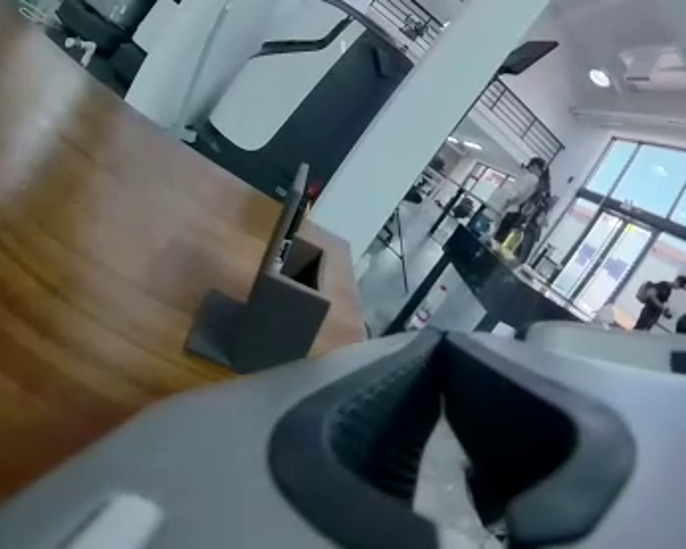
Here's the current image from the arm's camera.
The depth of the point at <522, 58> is 1.144m.
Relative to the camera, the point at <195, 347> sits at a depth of 0.252m.
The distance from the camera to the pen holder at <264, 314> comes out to 0.237m.
